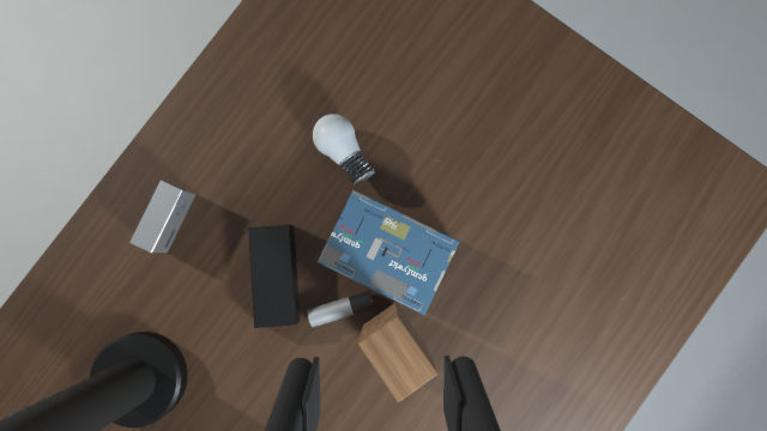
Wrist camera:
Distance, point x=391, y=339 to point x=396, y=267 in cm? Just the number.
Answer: 8
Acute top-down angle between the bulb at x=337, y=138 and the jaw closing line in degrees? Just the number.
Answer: 55
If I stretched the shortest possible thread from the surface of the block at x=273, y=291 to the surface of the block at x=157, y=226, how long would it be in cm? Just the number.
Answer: 7
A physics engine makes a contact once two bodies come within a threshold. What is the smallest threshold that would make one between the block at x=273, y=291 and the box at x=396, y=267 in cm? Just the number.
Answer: 3
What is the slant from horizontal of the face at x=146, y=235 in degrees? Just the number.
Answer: 0
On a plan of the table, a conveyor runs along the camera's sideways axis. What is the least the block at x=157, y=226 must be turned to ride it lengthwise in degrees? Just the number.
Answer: 65
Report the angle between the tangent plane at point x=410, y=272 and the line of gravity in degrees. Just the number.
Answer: 90
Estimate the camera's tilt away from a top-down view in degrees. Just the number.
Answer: 4
